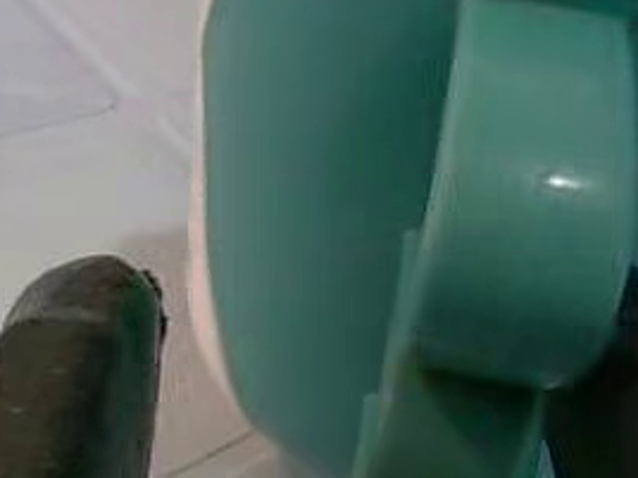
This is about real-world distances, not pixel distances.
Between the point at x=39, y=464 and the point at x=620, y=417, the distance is 1.8 inches.
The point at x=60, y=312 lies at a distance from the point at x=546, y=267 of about 1.6 inches.
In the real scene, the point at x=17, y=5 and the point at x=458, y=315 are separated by 10.3 inches, point to point.
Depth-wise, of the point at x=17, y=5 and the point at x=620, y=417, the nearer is the point at x=620, y=417.
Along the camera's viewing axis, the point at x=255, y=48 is 4.1 inches out.
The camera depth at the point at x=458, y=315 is 2.7 inches.
